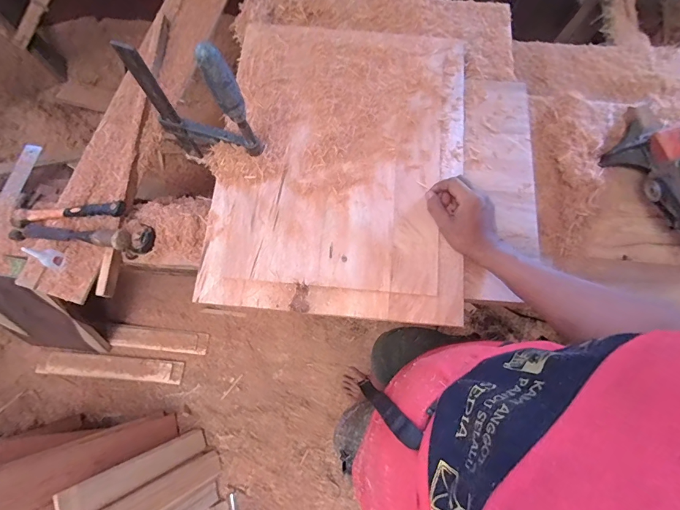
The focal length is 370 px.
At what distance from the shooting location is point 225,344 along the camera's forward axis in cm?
146.5

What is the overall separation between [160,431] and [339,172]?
1151mm

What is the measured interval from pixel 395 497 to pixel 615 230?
59.8 cm

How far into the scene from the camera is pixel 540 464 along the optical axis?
224 millimetres

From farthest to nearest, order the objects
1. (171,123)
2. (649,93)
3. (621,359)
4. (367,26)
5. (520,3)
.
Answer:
(520,3) > (649,93) > (367,26) > (171,123) > (621,359)

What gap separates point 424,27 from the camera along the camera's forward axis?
713 millimetres

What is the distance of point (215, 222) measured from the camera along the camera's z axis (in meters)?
0.59

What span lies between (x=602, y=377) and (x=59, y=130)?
1781mm

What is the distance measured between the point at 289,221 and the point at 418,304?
0.23 metres

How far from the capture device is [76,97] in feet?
5.36

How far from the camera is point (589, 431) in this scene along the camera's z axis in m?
0.22

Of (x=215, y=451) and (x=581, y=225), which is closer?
(x=581, y=225)

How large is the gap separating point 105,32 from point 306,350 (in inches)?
65.83

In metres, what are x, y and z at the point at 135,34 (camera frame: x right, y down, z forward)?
(-0.941, -1.017, 1.708)

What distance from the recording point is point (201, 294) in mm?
559

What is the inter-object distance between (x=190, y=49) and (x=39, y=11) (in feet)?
3.26

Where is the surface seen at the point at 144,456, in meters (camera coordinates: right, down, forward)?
(-0.599, 0.616, 1.135)

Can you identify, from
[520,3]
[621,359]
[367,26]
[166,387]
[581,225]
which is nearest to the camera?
[621,359]

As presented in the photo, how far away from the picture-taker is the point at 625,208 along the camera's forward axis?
0.68m

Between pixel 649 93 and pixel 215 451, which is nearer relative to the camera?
pixel 649 93

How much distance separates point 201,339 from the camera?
57.36 inches

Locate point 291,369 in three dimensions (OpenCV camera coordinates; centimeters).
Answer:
(-18.9, 45.1, 145.5)
